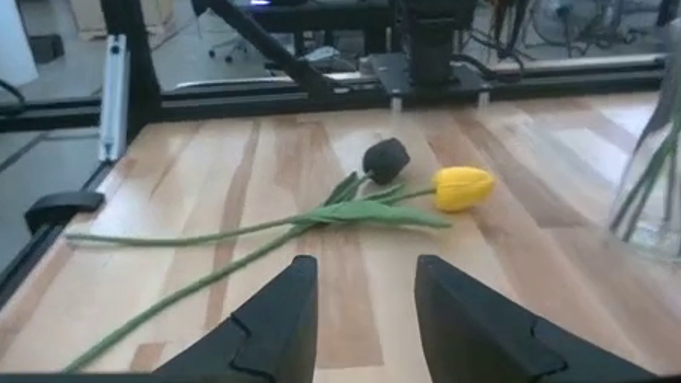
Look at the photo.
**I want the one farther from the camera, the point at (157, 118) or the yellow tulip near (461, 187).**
point at (157, 118)

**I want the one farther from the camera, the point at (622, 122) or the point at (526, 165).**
point at (622, 122)

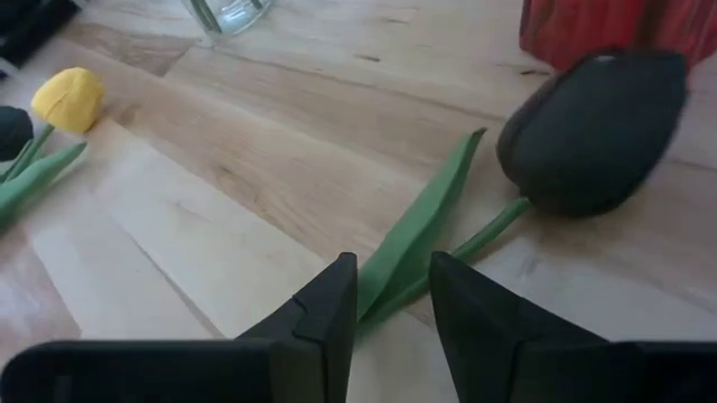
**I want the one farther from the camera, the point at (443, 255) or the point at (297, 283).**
point at (297, 283)

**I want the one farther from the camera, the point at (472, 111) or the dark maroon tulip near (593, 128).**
point at (472, 111)

